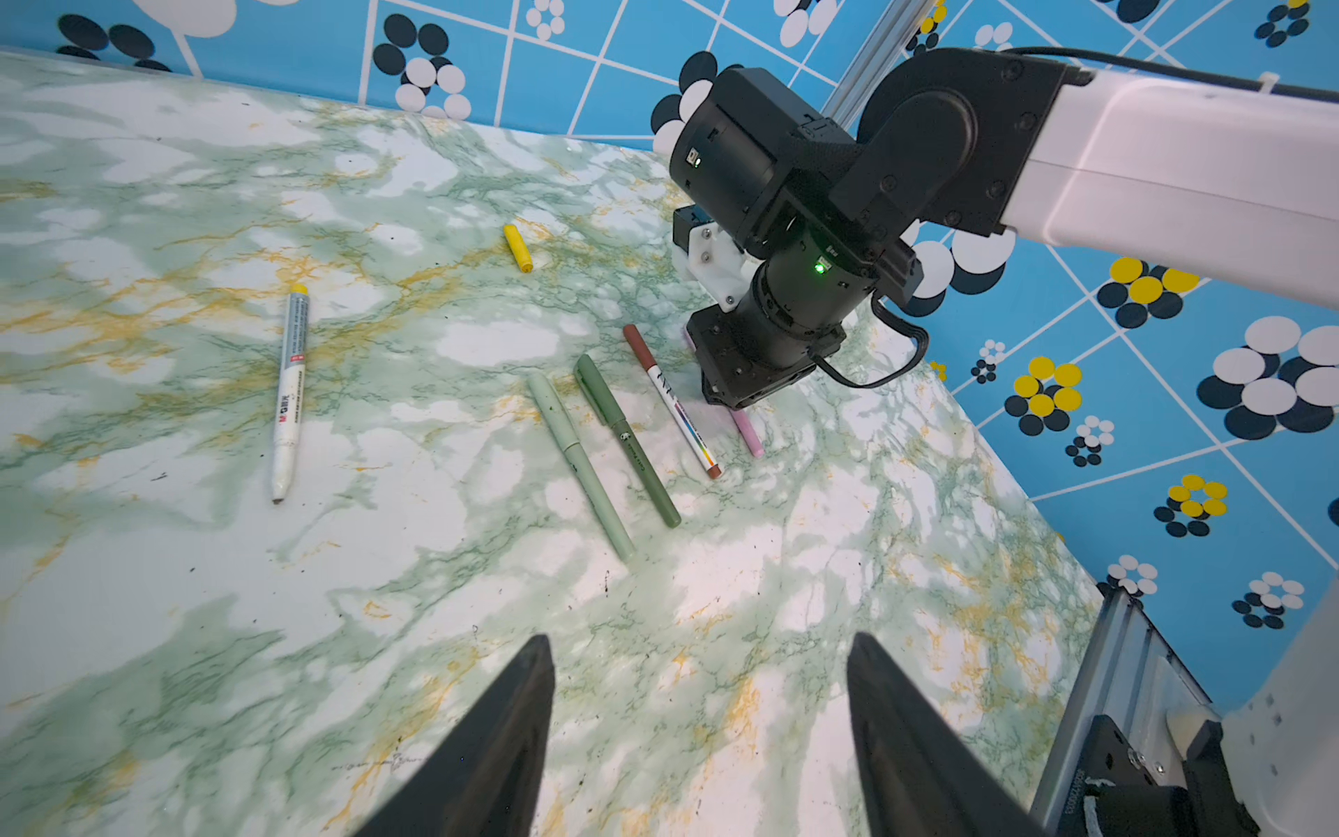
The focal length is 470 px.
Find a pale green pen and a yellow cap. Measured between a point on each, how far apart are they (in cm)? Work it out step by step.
Pale green pen: pixel (579, 464), depth ~ 31.0 cm
Yellow cap: pixel (517, 250), depth ~ 38.5 cm
Difference in the image plane ~ 16.9 cm
Depth difference = 38.5 - 31.0 = 7.5 cm
Straight-line distance = sqrt(difference in the image plane**2 + depth difference**2) = sqrt(16.9**2 + 7.5**2) = 18.5 cm
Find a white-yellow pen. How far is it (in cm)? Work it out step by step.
Pixel: (289, 384)
Edges: (279, 502), (300, 289)
Size in pixels = sqrt((300 - 279)**2 + (502 - 289)**2) = 214 px
Physical size ~ 12.3 cm
Distance = focal length * physical size / size in pixels = 470 * 12.3 / 214 = 27.0 cm
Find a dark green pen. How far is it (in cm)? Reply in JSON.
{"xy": [627, 438], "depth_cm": 33.8}
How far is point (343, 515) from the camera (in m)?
0.242
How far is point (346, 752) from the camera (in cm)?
19.9
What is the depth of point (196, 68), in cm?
35.8
